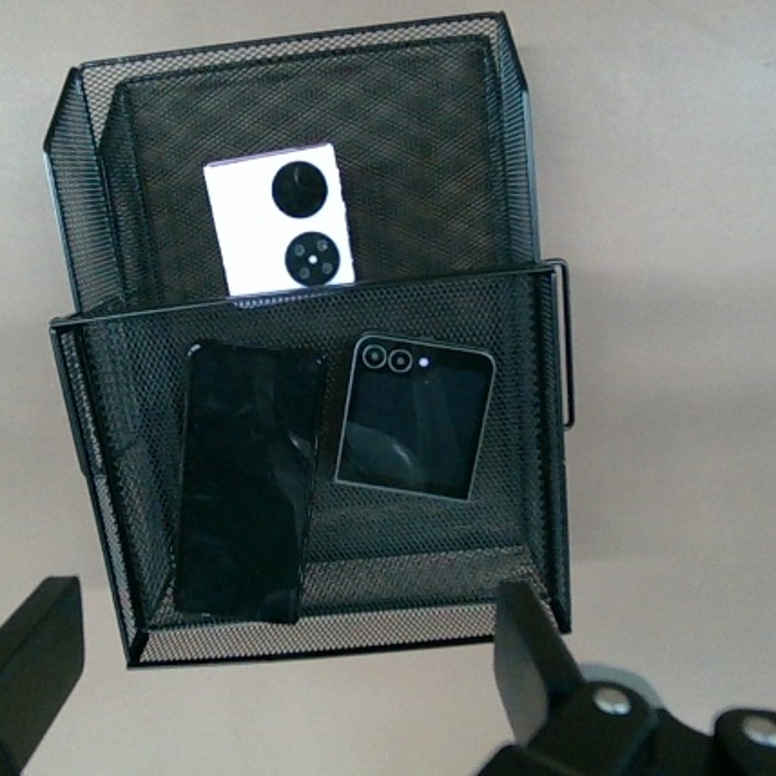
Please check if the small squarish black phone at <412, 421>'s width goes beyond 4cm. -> yes
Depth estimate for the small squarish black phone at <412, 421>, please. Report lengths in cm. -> roughly 36.0cm
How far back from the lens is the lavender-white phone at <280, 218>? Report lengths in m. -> roughly 0.394m
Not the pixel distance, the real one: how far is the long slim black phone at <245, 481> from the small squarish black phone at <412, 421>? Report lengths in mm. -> roughly 94mm
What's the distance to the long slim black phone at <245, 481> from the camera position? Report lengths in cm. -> roughly 37.3cm
